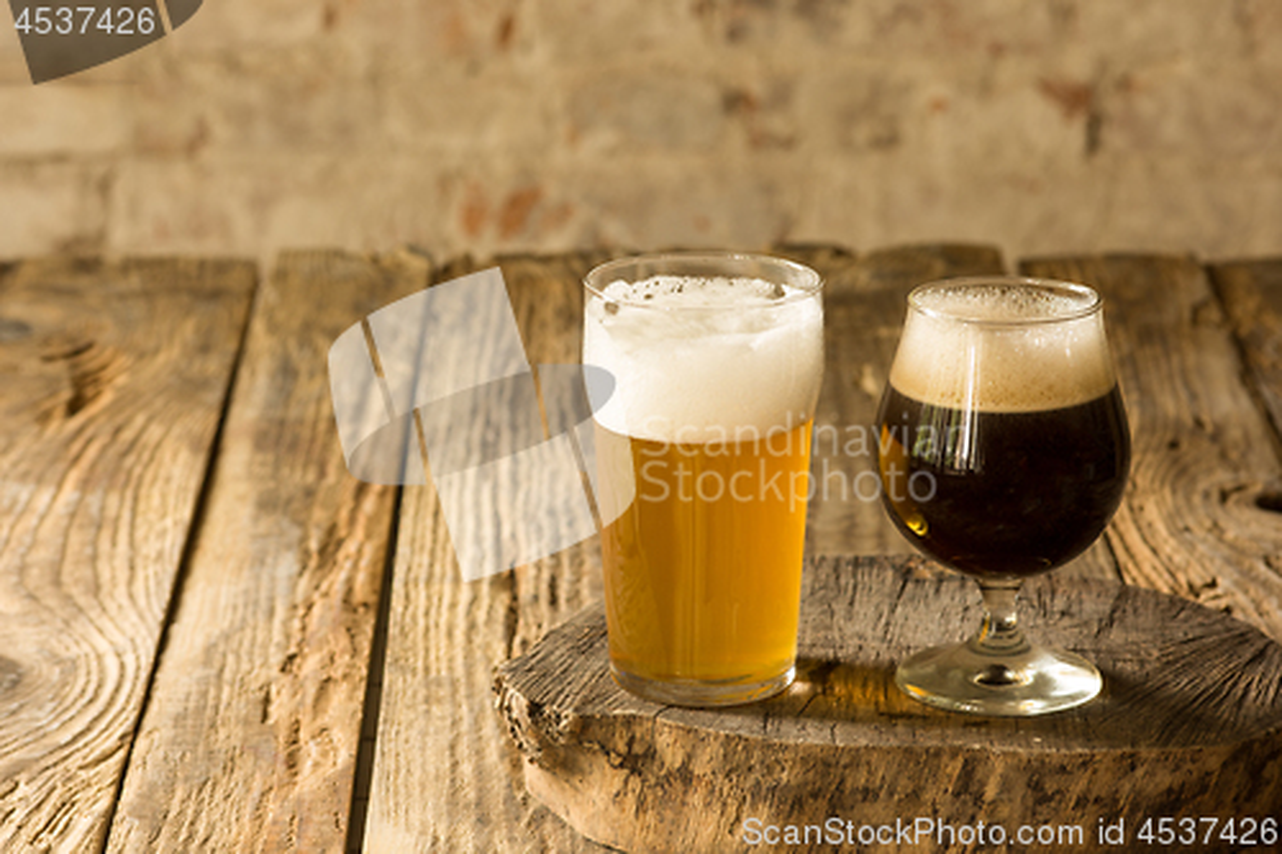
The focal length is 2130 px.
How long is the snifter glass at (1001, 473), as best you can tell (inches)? 6 inches
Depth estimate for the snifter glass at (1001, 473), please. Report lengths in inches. 28 inches
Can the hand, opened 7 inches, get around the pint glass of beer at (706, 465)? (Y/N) Y
